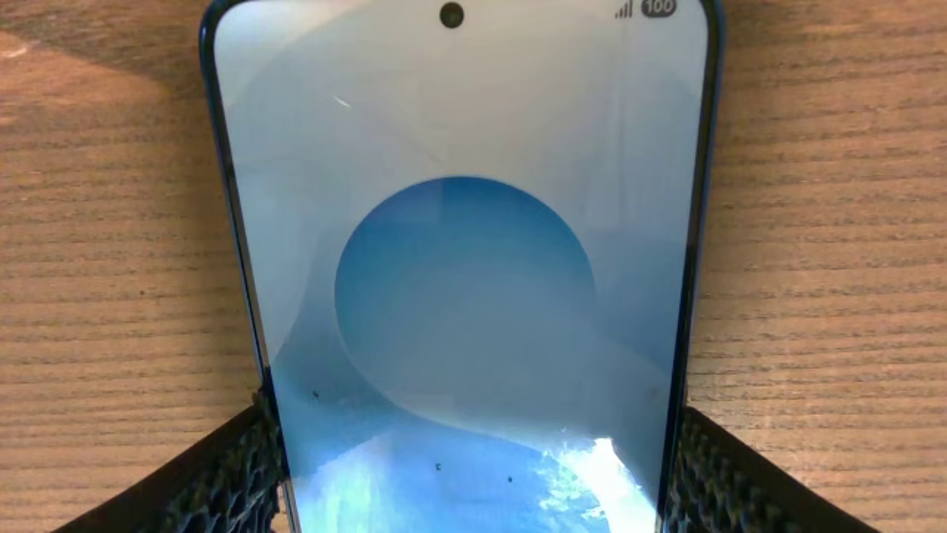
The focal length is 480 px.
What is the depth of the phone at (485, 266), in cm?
7.9
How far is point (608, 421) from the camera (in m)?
0.086
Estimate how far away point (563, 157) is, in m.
0.073
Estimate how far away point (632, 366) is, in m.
0.083
